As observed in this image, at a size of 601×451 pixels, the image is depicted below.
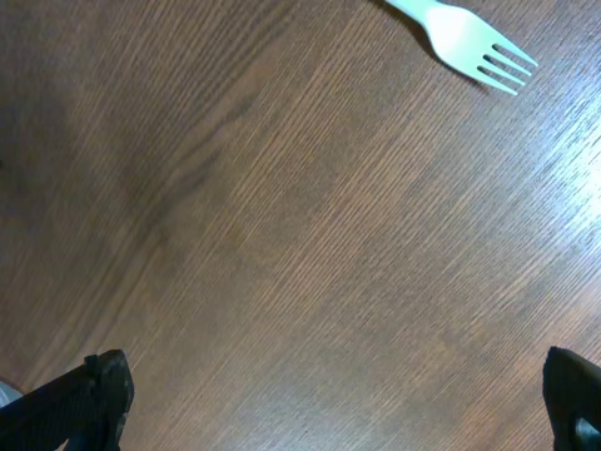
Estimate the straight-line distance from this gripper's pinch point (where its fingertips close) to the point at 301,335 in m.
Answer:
0.17

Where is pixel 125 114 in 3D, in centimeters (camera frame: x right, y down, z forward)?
(-9.8, -6.3, 23.5)

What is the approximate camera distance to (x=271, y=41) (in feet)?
0.71

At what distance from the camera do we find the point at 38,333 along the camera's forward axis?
0.28 m

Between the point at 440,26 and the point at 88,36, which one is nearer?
the point at 440,26

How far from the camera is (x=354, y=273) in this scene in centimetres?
24.3

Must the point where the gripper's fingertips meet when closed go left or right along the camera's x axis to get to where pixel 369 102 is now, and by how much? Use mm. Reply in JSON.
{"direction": "right", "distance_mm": 32}

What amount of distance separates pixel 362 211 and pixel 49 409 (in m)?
0.18

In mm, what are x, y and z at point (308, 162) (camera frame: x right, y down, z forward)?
(5, -36, 229)

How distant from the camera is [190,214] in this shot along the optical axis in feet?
0.81

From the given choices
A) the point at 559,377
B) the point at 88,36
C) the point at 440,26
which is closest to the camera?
the point at 559,377

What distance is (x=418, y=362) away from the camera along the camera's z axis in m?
0.25

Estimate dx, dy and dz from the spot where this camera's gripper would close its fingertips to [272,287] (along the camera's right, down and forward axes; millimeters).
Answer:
(-23, 4, 157)

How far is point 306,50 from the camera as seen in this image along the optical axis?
0.21 m

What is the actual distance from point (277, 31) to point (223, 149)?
0.228 ft

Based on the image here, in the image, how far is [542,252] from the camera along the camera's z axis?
224 mm

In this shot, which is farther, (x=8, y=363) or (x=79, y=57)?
(x=8, y=363)

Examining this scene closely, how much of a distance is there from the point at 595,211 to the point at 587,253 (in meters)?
0.03

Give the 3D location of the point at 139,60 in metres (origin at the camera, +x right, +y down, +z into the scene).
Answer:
(-0.087, -0.090, 0.226)

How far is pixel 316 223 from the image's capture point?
0.24 meters

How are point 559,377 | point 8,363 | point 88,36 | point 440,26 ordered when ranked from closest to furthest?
point 559,377 → point 440,26 → point 88,36 → point 8,363

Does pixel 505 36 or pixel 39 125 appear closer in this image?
pixel 505 36

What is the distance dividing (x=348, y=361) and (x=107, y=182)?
184 mm

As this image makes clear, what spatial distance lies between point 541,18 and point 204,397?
301 millimetres

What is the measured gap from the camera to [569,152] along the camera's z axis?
0.21 m

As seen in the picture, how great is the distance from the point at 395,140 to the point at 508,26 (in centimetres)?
8.0

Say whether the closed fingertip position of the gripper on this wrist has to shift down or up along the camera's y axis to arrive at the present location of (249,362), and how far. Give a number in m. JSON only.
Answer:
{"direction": "down", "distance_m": 0.055}
